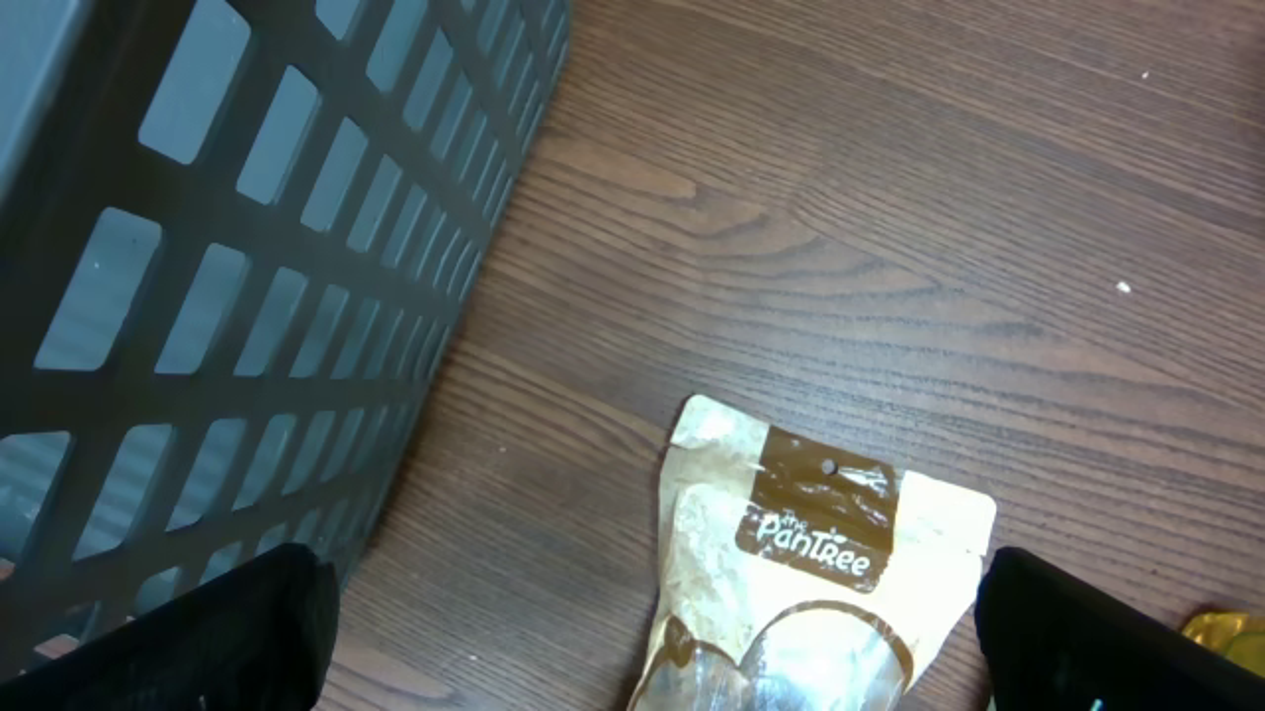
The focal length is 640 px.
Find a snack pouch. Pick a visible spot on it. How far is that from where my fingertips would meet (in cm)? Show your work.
Where the fingertips would meet: at (628, 584), depth ≈ 9.5 cm
Snack pouch: at (823, 546), depth ≈ 29.9 cm
Ahead = object depth − fingertip depth = 29.9 − 9.5 = 20.4 cm
Right of the fingertips ≈ 8.9 cm
Down from the fingertips ≈ 5.5 cm
Distance = √(ahead² + right² + down²) = √(20.4² + 8.9² + 5.5²) = 22.9 cm
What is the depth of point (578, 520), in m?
0.323
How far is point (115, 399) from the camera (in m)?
0.119
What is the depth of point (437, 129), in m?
0.207
